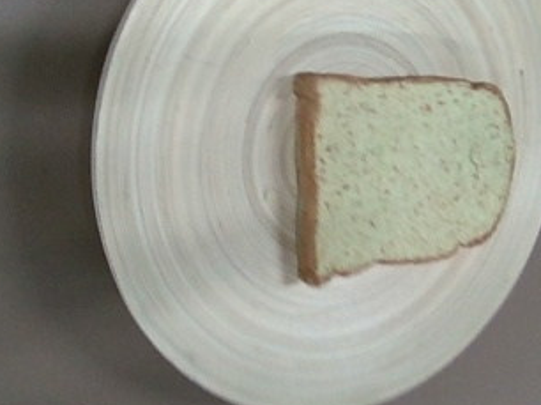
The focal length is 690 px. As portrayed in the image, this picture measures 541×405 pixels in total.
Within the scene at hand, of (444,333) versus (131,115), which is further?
(444,333)

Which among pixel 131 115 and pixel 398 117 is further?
pixel 398 117

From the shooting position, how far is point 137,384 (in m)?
0.380

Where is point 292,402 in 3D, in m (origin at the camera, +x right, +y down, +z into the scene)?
(0.013, 0.115, 0.394)

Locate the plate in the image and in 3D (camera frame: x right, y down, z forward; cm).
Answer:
(195, 186), at (-3.8, -0.8, 35.1)

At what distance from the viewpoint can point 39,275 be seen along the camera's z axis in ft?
1.122

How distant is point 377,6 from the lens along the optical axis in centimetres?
38.0

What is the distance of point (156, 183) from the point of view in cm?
33.3

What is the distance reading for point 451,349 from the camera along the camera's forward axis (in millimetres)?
441

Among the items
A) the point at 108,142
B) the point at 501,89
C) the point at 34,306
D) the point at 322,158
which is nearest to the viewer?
the point at 108,142

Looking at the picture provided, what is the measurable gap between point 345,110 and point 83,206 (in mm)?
145

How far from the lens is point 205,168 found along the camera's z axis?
353 millimetres

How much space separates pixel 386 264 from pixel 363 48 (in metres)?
0.125

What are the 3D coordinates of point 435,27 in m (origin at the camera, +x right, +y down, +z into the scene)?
(0.098, -0.103, 0.400)

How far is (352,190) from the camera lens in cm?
38.2

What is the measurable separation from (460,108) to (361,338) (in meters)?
0.152

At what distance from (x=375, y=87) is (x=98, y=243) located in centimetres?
17.0

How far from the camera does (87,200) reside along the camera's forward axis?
34.7cm
